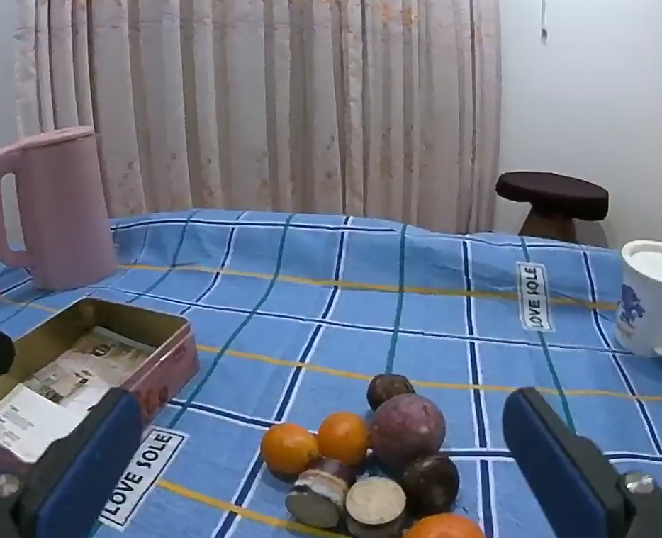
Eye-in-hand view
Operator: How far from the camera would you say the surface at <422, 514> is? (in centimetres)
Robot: 22.5 centimetres
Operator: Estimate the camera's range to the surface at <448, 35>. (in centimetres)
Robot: 193.6 centimetres
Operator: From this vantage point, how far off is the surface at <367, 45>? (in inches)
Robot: 63.2 inches
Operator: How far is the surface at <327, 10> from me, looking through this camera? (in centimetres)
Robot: 138.0 centimetres
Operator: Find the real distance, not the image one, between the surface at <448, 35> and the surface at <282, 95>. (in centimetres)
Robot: 109.1 centimetres
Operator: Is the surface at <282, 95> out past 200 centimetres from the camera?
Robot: no
